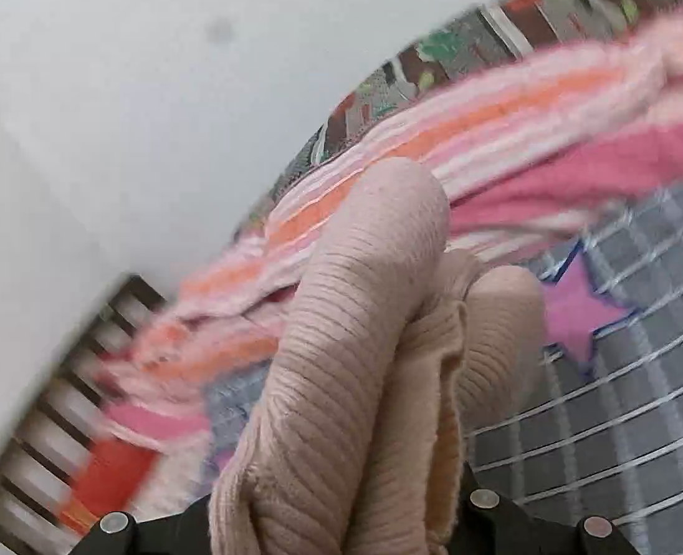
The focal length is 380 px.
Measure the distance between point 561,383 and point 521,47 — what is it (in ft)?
1.198

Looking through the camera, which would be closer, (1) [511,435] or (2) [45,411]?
(1) [511,435]

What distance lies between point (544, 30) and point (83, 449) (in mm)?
1355

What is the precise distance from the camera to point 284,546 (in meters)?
0.056

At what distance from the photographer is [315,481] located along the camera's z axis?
0.063 m

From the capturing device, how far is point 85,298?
1088mm

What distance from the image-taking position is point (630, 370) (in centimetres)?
22.9

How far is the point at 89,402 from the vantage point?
932 millimetres

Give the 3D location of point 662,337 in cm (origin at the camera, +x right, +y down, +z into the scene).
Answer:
(24.9, 3.7, 22.0)

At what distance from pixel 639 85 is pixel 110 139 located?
3.600 feet

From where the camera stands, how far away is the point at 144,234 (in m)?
1.053

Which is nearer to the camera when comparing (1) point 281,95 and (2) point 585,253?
(2) point 585,253

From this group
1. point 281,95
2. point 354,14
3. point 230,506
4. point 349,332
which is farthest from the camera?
point 281,95

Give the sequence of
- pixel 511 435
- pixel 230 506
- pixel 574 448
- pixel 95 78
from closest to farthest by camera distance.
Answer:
pixel 230 506, pixel 574 448, pixel 511 435, pixel 95 78

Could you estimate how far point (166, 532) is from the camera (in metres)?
0.066

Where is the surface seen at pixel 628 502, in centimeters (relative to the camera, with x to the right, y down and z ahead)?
(18.4, 13.6, 16.2)

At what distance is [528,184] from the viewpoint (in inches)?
12.32

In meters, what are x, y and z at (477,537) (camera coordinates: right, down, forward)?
(0.028, 0.053, 0.063)

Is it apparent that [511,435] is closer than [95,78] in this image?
Yes

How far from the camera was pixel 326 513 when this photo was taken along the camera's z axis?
0.061m

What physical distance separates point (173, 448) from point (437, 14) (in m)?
0.929

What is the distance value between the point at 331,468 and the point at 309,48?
664mm

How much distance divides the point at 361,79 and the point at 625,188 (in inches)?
17.68
